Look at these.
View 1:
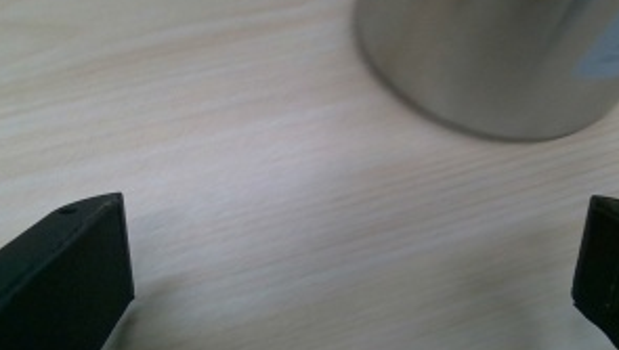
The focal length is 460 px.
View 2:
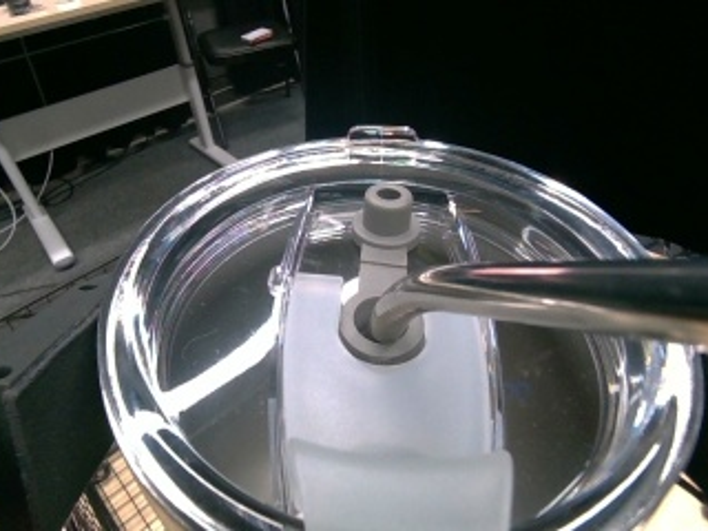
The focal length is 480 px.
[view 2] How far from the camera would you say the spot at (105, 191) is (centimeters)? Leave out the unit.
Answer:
192.3
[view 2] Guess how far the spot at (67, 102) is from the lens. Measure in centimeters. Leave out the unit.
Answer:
164.4
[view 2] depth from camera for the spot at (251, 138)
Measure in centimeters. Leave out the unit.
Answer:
219.4
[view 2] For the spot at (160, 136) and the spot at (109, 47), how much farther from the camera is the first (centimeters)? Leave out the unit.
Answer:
54.8
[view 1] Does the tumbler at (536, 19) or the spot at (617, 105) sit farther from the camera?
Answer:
spot at (617, 105)
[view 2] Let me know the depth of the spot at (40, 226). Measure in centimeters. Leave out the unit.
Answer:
167.4
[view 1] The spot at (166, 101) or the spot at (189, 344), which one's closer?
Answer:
spot at (189, 344)
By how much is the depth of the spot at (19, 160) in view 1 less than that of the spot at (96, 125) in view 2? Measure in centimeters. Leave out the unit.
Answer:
162.1
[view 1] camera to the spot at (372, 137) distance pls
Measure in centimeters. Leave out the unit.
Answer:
13.2
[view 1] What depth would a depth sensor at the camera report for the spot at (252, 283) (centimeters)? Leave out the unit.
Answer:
10.8
